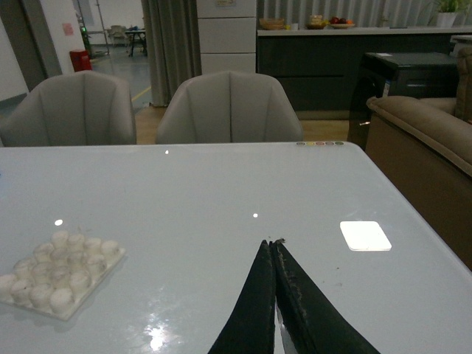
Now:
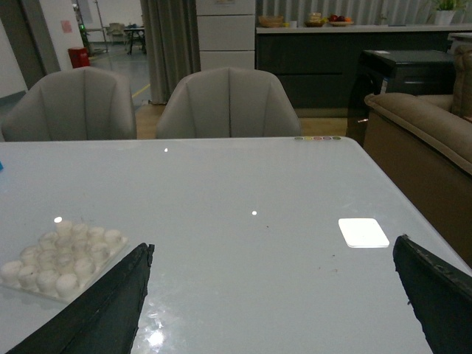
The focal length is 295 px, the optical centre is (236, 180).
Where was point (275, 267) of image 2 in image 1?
hidden
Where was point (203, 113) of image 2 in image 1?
[203, 117]
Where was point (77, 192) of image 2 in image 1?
[75, 199]
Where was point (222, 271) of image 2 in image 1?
[222, 284]
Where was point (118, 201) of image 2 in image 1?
[116, 209]
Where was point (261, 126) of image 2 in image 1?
[262, 130]
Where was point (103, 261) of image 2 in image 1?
[100, 274]
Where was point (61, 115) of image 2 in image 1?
[60, 119]
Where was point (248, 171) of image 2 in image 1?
[249, 178]
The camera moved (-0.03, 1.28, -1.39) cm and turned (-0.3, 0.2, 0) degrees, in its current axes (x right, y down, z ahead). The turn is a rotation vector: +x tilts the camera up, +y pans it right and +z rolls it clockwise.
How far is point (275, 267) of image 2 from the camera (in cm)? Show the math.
Match in image 1: hidden, so can't triangulate
Depth by eye ~ 44.3 cm
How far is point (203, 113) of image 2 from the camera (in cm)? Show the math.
Match in image 1: (203, 117)
Lens distortion: small
Without the rotation = (203, 117) rotated by (0.3, -0.2, 0) degrees = (202, 115)
Disparity in y = 115 - 113 = 2 px, too small to triangulate
Depth by eye ~ 99.4 cm
